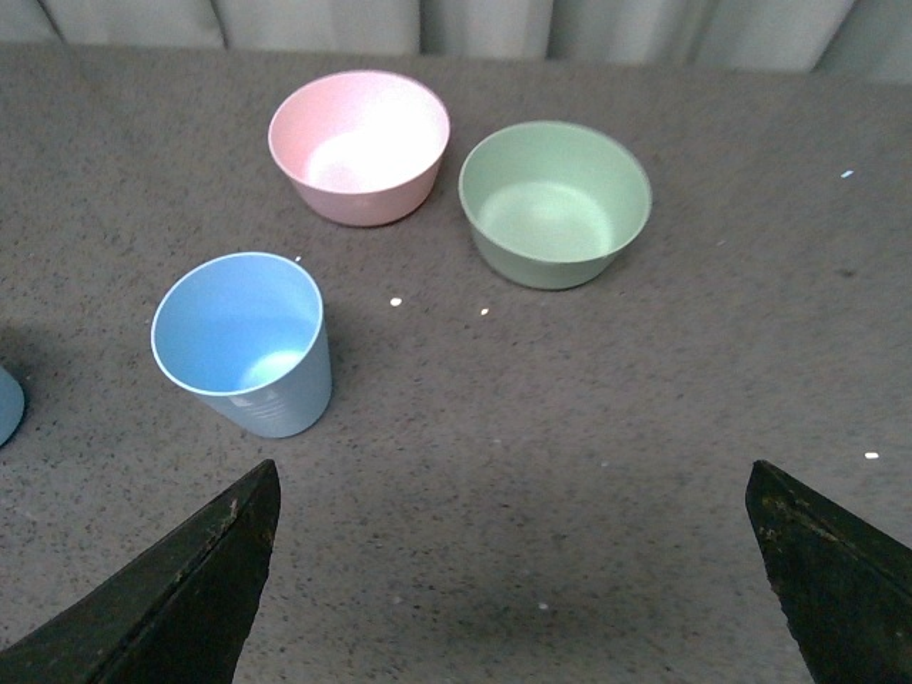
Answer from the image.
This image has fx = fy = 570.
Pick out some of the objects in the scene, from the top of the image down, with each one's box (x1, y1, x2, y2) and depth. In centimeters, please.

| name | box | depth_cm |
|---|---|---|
| pink bowl | [268, 71, 450, 227] | 42.4 |
| green bowl | [459, 121, 651, 289] | 39.8 |
| blue plastic cup | [151, 252, 332, 437] | 31.0 |
| blue plastic cup | [0, 366, 24, 445] | 31.0 |

